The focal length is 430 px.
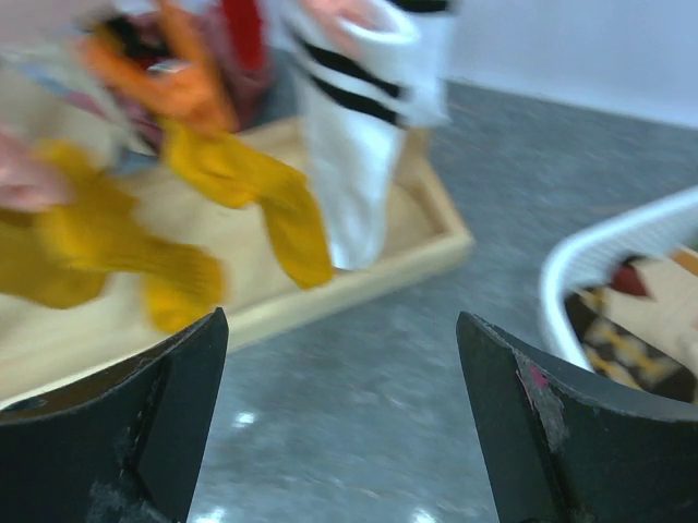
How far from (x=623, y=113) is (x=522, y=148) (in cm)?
15.9

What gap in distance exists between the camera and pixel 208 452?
1.350 ft

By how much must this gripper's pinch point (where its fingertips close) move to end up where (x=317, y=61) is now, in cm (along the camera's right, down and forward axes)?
(-1.2, -11.5, 5.1)

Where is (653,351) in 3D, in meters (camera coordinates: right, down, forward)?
(0.293, 0.085, 0.402)

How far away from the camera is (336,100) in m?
0.212

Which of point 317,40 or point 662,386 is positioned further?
point 662,386

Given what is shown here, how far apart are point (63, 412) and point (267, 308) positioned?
35.7 cm

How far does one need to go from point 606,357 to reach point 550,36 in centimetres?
40.2

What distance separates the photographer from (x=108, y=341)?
0.460m

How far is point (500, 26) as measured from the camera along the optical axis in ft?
1.787

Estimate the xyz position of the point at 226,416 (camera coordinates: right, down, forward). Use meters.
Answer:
(-0.121, 0.155, 0.425)

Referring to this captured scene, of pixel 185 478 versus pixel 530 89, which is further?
pixel 530 89

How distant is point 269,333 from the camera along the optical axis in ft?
1.503

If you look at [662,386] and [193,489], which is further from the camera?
[662,386]

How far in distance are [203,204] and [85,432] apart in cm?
49.4

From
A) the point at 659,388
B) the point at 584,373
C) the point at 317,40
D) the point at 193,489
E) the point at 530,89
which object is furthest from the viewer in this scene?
the point at 530,89

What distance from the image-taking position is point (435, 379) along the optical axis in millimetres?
433

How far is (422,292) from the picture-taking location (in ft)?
1.558

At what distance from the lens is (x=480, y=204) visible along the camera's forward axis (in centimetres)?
52.2

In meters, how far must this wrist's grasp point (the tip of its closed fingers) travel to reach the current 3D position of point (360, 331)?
0.314

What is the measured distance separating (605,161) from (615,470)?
58.6cm

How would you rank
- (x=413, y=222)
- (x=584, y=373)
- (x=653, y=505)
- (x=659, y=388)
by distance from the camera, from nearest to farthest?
1. (x=653, y=505)
2. (x=584, y=373)
3. (x=659, y=388)
4. (x=413, y=222)

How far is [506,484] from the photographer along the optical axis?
105 mm

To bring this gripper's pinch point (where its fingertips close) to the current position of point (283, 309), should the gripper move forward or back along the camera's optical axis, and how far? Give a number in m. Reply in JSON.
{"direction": "forward", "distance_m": 0.278}

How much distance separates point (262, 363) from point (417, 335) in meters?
0.166

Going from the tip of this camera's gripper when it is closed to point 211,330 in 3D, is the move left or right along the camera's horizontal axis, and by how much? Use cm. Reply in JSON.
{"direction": "left", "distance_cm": 4.0}

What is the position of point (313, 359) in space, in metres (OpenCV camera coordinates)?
(-0.035, 0.101, 0.447)
